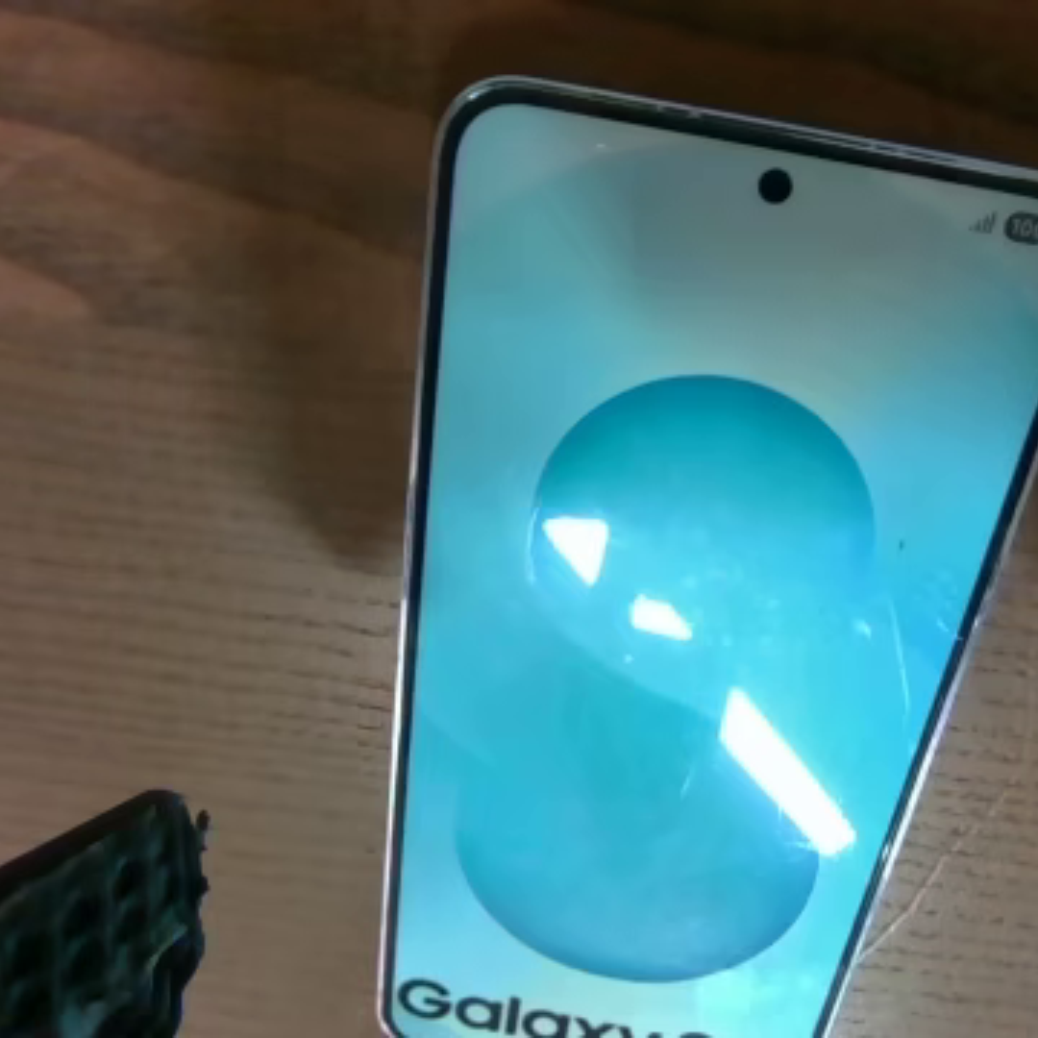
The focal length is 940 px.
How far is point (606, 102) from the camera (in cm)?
9.8
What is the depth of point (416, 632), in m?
0.120
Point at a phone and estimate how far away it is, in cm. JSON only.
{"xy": [759, 307], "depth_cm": 10.0}
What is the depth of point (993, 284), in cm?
9.9
